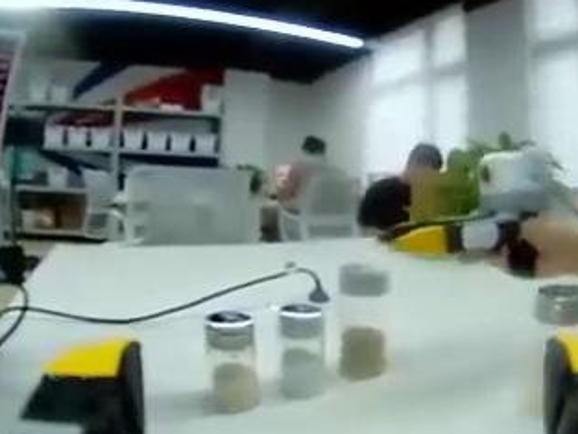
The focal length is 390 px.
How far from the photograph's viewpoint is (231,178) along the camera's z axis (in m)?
1.686

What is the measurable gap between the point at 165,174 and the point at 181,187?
0.099m

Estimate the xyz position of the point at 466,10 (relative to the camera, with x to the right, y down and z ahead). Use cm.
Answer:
(159.0, -188.9, 289.2)

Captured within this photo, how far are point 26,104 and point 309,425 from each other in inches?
213.27

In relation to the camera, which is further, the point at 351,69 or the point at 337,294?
the point at 351,69

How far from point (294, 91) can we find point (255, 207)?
121.01 inches

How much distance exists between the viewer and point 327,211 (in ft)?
9.269

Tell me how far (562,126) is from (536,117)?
0.250 metres

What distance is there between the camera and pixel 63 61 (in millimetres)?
4464

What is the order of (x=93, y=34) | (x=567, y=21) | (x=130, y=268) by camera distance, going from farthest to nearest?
(x=93, y=34) > (x=567, y=21) > (x=130, y=268)

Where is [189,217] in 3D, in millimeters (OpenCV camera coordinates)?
(-439, 6, 1660)

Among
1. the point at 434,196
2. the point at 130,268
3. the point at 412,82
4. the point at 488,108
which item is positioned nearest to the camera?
the point at 130,268

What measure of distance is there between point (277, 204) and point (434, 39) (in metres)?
2.238

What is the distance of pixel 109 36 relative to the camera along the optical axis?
14.712 ft

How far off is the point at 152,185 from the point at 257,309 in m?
1.189

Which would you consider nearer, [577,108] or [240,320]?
[240,320]

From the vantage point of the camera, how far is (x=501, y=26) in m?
2.566

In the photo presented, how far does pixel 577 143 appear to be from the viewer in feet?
6.841

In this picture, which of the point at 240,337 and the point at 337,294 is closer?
the point at 240,337

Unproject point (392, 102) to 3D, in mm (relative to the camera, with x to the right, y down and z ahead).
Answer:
(1131, -1263, 4020)

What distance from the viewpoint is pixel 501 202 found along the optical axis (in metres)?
0.362

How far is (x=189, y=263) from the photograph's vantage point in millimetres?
965

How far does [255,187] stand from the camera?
347.1 cm
